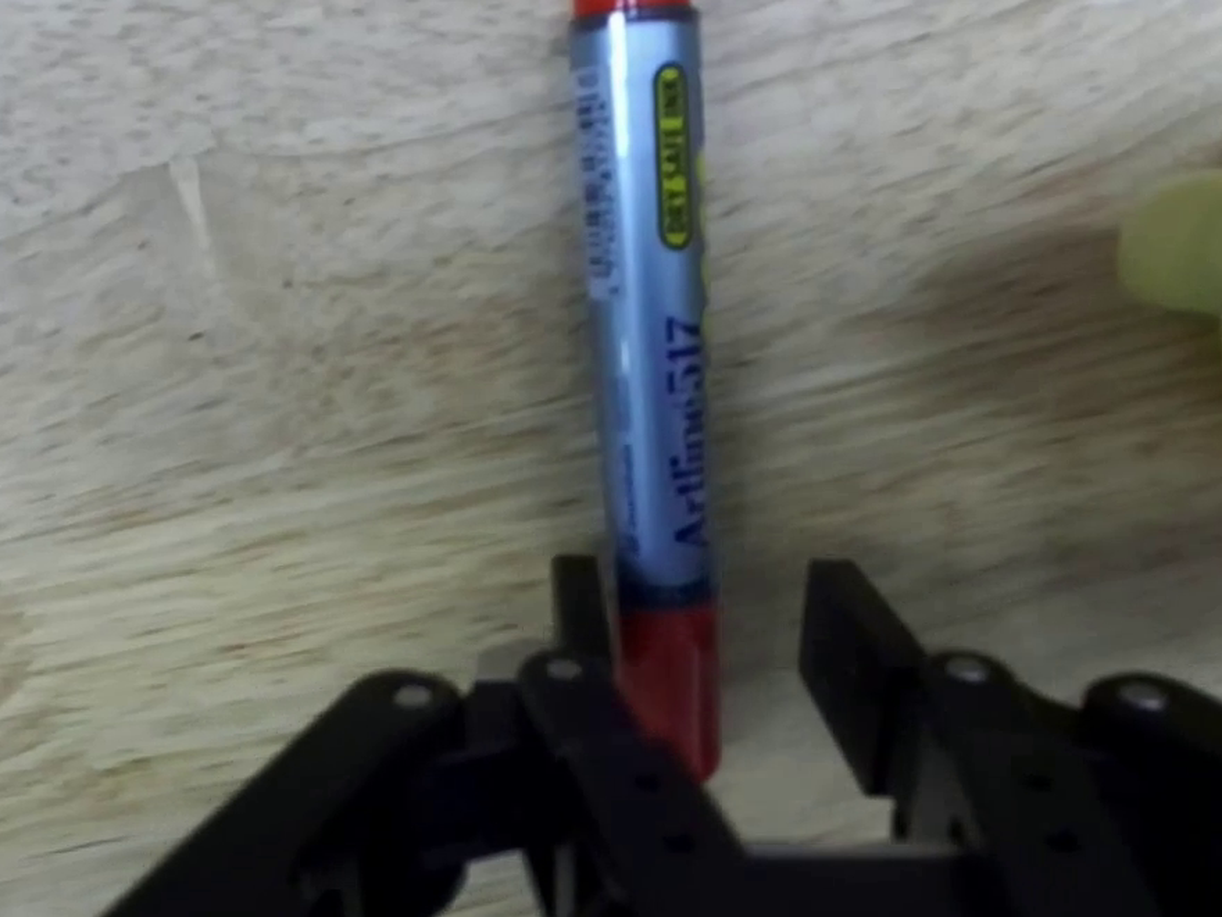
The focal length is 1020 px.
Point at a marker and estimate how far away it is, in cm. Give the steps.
Pixel: (667, 386)
Edges: (600, 390), (703, 385)
Size in the image = √((703 − 600)² + (390 − 385)²) = 103 px
True size ≈ 1.5 cm
Distance from the camera = focal length × true size / size in the image = 1020 × 1.5 / 103 = 14.9 cm
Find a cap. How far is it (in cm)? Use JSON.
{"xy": [667, 671], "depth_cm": 16.6}
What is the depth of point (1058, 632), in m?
0.188
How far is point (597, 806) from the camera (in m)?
0.093
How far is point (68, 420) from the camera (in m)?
0.169
